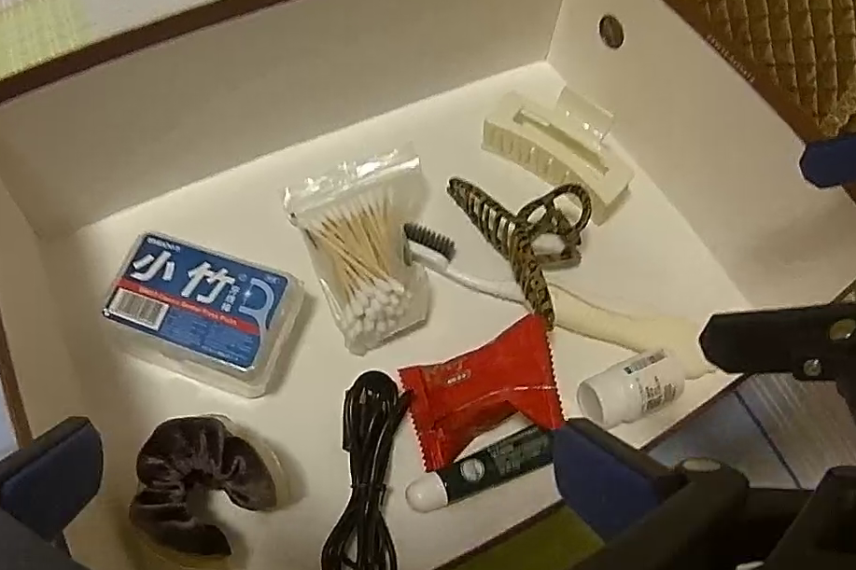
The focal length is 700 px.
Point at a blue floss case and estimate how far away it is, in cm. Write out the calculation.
Position in the image: (205, 313)
Opposite edges: (117, 277), (288, 345)
Span in the image = √((288 − 117)² + (345 − 277)²) = 184 px
Actual span ≈ 8.6 cm
Distance from the camera = focal length × actual span / span in the image = 700 × 8.6 / 184 = 32.7 cm
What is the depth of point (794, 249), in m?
0.289
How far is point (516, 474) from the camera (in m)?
0.283
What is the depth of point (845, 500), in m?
0.072
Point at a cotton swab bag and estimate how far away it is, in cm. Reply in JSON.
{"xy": [364, 248], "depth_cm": 33.4}
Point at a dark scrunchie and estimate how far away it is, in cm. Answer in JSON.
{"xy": [205, 481], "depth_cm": 27.2}
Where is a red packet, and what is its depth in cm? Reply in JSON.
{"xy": [485, 397], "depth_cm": 28.3}
